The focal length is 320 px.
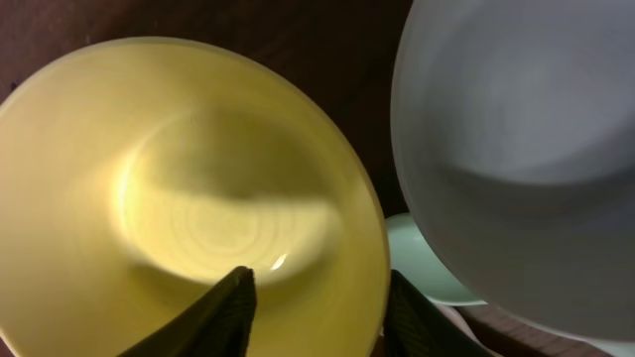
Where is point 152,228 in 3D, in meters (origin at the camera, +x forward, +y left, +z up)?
(0.125, 0.063, -0.020)

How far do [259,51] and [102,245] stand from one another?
0.092 meters

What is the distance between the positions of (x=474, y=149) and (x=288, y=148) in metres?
0.070

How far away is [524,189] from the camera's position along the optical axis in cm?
12.1

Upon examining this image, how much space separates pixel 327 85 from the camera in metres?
0.119

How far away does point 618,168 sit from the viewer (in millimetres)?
117

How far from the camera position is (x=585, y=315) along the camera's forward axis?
0.086 metres

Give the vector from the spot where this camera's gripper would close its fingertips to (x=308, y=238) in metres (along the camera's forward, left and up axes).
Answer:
(0.026, 0.002, 0.012)

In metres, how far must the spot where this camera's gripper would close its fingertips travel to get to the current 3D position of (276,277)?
0.035

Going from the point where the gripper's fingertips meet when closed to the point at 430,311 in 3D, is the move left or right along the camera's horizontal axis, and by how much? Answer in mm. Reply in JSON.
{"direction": "right", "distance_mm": 25}

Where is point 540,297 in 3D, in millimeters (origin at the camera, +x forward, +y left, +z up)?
(90, -64, -34)

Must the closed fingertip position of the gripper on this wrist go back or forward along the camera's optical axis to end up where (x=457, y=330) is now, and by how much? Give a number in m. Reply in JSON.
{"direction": "back", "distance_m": 0.032}

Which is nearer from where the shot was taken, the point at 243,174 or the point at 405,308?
the point at 405,308

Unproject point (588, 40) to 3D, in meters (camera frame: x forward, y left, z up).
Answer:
(0.110, -0.094, 0.047)

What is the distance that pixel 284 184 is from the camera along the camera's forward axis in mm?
116

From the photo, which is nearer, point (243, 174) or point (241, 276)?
point (241, 276)

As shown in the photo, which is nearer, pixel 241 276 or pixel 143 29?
pixel 241 276

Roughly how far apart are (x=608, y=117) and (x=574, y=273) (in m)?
0.058

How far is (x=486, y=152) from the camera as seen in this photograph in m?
0.120

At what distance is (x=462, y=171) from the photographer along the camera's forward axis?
12.1cm

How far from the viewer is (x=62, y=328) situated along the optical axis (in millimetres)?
104

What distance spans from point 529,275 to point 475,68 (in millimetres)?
71

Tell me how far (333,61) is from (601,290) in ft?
0.362

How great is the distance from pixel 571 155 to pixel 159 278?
165mm

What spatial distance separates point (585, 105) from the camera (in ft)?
0.373
